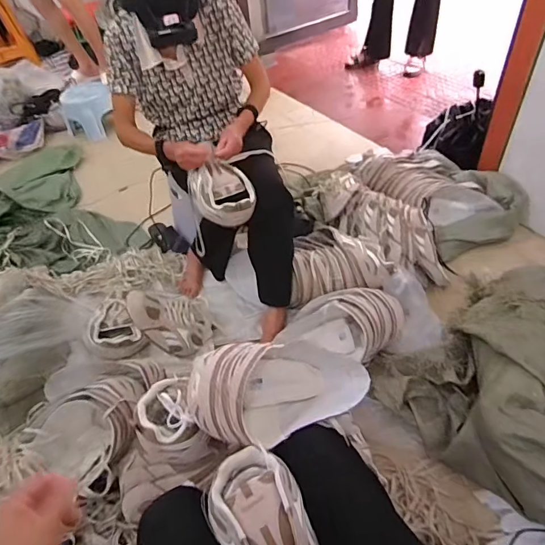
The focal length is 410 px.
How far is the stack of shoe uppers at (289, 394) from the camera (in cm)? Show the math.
Opposite edges: (186, 397), (369, 389)
True span ~ 28.5 cm
Span in the image = sqrt((369 - 186)**2 + (397 - 389)**2) = 183 px
Distance = focal length * true span / span in the image = 410 * 28.5 / 183 = 63.9 cm
